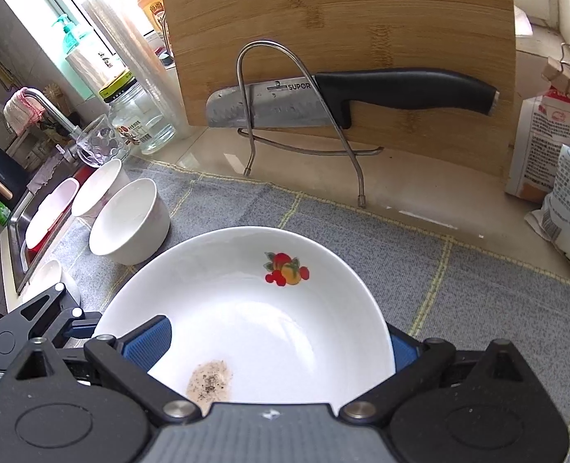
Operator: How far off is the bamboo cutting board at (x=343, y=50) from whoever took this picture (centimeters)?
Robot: 19.8 centimetres.
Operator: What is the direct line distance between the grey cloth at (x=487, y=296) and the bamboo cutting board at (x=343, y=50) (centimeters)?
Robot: 20.6 centimetres.
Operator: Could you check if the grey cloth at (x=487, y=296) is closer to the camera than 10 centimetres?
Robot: Nope.
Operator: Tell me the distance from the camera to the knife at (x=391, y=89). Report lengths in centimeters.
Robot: 17.6 centimetres.
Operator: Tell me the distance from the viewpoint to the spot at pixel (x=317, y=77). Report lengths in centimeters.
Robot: 20.6 centimetres.
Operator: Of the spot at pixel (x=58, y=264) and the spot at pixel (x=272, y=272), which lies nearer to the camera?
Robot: The spot at pixel (x=272, y=272).
